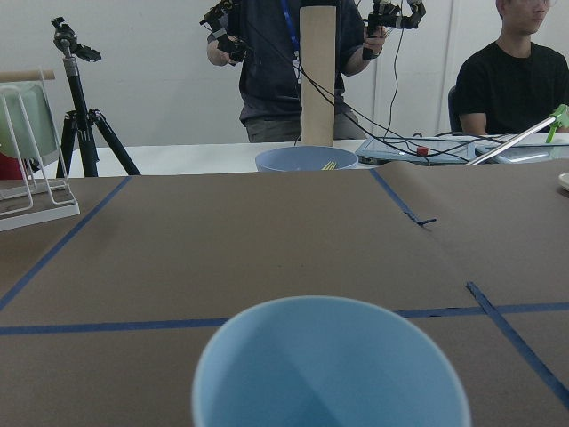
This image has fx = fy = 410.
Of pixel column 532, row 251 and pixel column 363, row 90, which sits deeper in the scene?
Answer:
pixel column 363, row 90
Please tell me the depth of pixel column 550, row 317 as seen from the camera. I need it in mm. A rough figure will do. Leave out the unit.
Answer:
318
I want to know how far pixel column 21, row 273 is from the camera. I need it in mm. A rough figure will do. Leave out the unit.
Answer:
396
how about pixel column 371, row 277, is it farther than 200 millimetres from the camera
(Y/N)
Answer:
Y.
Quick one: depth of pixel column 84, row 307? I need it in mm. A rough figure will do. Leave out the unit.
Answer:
343
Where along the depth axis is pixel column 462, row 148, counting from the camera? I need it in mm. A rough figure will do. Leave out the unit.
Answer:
1099
